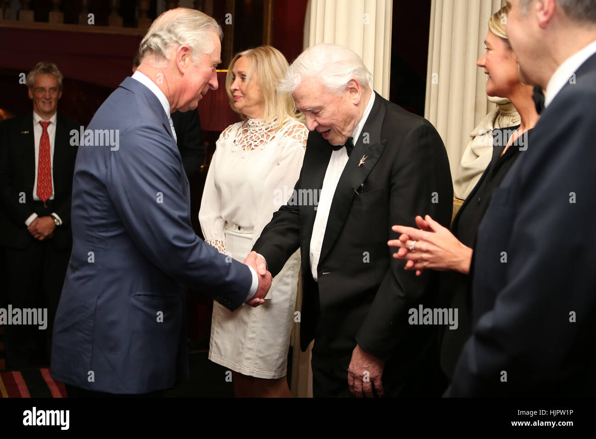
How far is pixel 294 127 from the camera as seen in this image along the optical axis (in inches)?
117

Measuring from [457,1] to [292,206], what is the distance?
1492mm

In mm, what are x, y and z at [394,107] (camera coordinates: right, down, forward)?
(364, -424, 2260)

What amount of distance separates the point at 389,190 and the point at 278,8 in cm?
472

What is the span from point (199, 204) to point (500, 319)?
17.2 ft

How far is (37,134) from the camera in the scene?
4.40 meters

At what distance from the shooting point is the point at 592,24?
1135mm

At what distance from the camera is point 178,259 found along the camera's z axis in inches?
74.8

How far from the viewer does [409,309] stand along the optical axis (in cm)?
204

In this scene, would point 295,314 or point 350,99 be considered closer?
point 350,99

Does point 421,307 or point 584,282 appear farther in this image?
point 421,307

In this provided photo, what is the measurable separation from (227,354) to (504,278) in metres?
1.93

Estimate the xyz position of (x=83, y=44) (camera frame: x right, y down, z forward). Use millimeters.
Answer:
(-2264, -1847, 6328)

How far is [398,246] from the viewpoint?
1751mm

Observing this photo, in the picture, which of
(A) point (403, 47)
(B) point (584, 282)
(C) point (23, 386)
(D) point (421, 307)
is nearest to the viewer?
(B) point (584, 282)

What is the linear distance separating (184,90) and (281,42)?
14.3ft

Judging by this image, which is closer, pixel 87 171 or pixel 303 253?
pixel 87 171

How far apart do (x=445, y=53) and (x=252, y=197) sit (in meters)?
1.29

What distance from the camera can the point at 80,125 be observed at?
4555 mm

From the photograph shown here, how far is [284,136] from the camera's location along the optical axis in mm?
2938

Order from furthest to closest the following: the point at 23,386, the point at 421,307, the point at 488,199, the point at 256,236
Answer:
the point at 23,386 → the point at 256,236 → the point at 421,307 → the point at 488,199

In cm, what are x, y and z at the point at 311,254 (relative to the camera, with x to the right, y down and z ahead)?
(5, 13, 230)

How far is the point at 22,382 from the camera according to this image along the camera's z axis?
3.95m
